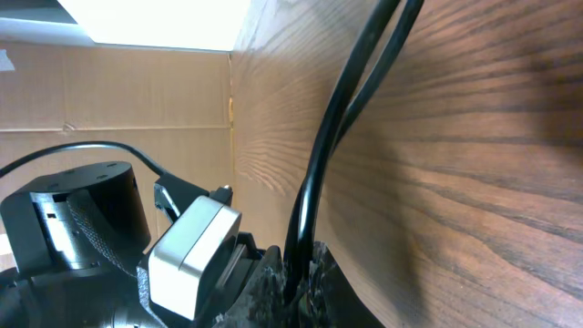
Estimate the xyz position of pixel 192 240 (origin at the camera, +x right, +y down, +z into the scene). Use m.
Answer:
(-0.040, 0.032, 0.124)

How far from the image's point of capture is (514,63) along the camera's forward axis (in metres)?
0.108

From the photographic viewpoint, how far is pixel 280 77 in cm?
39.3

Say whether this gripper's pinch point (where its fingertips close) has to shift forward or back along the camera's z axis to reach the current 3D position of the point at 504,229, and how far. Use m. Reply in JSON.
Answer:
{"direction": "forward", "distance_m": 0.020}

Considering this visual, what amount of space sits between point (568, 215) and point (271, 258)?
96 mm

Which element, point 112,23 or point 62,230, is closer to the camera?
point 62,230

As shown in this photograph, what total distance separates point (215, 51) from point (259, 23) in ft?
1.214

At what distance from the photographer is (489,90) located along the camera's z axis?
4.63 inches

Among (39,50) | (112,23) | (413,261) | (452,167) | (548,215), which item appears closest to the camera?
(548,215)

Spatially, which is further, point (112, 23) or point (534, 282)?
point (112, 23)

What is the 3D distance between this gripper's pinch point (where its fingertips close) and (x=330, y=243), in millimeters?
179

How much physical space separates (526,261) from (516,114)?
0.054 meters

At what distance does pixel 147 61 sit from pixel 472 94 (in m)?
0.811

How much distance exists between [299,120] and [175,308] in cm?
23.8

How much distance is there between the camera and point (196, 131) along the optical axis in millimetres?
824

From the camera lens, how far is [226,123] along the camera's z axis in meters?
0.855

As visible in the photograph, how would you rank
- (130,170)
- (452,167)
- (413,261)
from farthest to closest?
(130,170) > (413,261) > (452,167)

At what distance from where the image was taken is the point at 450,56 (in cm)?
13.4

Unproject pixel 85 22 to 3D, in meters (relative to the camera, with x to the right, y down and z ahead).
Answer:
(-0.438, -0.302, 0.630)

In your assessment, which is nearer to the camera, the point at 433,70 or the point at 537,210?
the point at 537,210

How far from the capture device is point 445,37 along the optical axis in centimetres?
13.7

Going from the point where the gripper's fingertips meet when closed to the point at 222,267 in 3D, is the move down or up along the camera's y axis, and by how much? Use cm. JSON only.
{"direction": "down", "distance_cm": 2.4}

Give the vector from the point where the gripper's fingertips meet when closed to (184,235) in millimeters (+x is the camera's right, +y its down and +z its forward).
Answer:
(-44, -4, 29)

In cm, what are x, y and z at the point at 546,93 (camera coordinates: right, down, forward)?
(8.7, -2.3, 9.9)

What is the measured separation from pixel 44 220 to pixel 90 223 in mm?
28

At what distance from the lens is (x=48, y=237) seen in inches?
6.92

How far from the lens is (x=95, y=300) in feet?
0.612
